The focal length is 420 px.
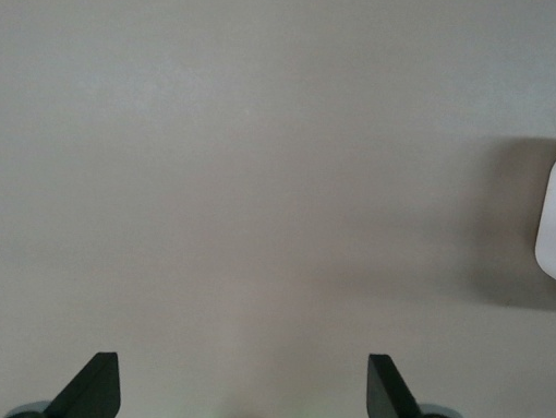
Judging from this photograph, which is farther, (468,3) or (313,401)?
(313,401)

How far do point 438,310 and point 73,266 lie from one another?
1.909 ft

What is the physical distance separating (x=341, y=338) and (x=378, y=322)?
0.06 meters

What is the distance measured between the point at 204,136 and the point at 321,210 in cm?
20.6

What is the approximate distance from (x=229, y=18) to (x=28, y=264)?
0.49m

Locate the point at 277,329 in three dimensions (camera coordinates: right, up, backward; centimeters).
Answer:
(-0.1, -19.2, -67.1)

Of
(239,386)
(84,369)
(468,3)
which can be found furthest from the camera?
(239,386)

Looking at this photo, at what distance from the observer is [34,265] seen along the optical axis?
2.187 feet

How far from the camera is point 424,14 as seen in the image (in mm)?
594

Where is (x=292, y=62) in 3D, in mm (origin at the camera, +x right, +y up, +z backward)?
(21, 209, -609)

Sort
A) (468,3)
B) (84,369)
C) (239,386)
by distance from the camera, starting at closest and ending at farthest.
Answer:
(84,369) → (468,3) → (239,386)

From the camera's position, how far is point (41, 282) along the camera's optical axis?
671 millimetres

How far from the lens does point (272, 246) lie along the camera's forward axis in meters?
0.65

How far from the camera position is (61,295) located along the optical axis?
2.208ft

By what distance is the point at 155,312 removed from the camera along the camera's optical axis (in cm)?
67.3

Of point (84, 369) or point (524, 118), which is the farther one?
point (524, 118)

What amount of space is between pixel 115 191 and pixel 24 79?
0.21 metres

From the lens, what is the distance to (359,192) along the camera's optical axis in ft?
2.08

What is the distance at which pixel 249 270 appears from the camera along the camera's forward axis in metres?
0.66

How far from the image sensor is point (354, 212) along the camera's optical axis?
639mm

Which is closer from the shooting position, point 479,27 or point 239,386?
point 479,27

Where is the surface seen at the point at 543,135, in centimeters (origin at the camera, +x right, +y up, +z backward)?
(38.3, 10.5, -61.5)

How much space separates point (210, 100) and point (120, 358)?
442mm
